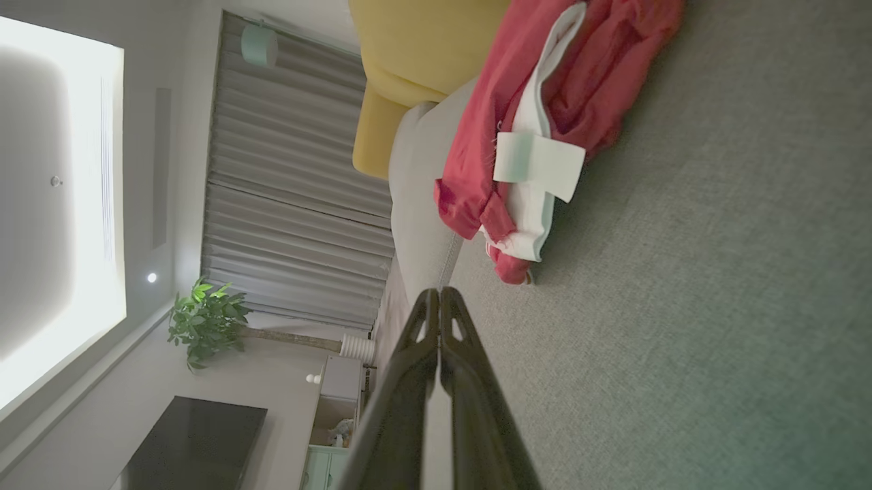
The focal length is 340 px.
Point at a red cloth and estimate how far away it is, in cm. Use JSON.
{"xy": [591, 87], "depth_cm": 16.2}
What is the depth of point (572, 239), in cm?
19.4
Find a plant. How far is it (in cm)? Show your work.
Pixel: (207, 320)
Edges: (198, 369), (217, 289)
Span in the image = √((217 - 198)² + (369 - 289)²) = 82 px
Real span ≈ 76.9 cm
Distance from the camera = focal length · real span / span in the image = 340 · 76.9 / 82 = 318.9 cm
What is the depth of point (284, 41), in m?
3.048
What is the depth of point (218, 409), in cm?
261.4
